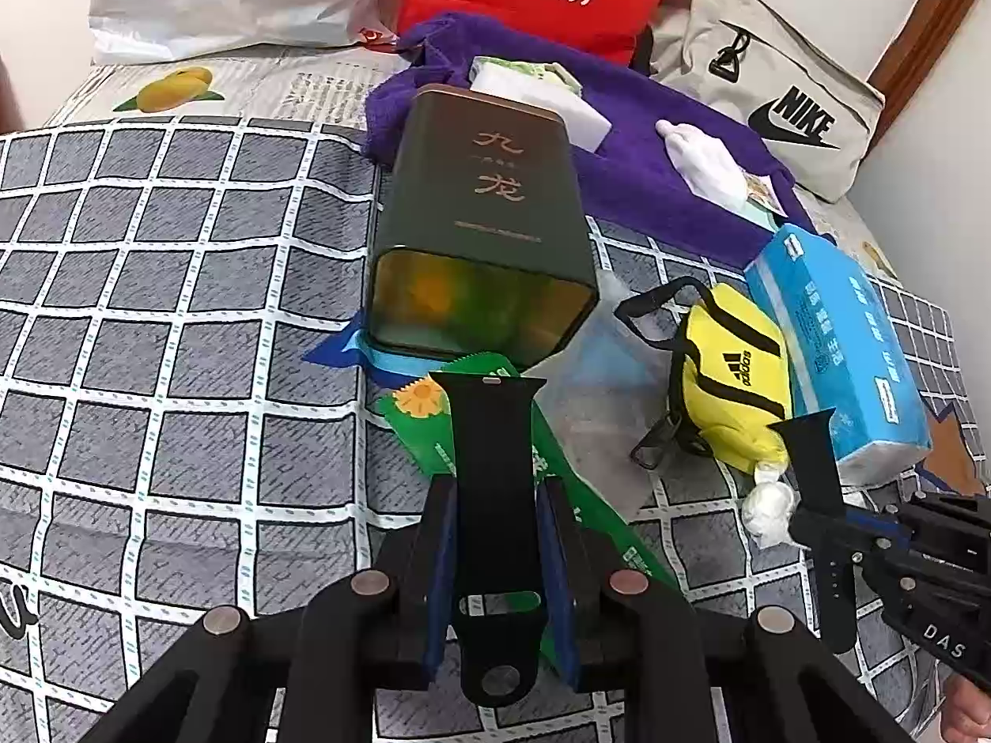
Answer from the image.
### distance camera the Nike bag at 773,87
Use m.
0.382 m.

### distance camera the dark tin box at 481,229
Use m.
0.160 m.

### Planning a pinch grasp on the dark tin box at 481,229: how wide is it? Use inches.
3.0 in.

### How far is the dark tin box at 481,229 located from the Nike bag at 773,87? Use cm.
44.1 cm.

